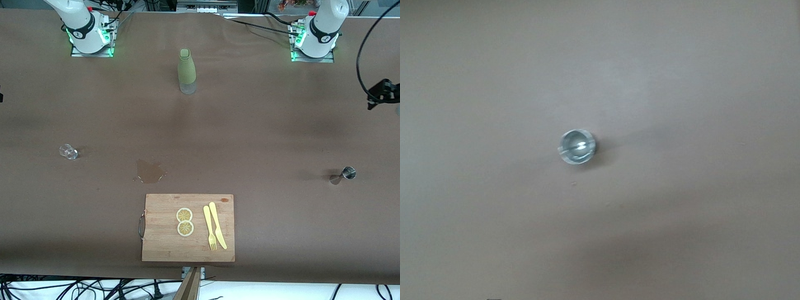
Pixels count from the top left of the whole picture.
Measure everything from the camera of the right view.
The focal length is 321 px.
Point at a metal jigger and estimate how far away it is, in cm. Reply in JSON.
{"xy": [576, 145], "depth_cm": 53.3}
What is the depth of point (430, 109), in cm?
55.5
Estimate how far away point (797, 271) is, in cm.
58.5
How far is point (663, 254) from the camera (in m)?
0.59
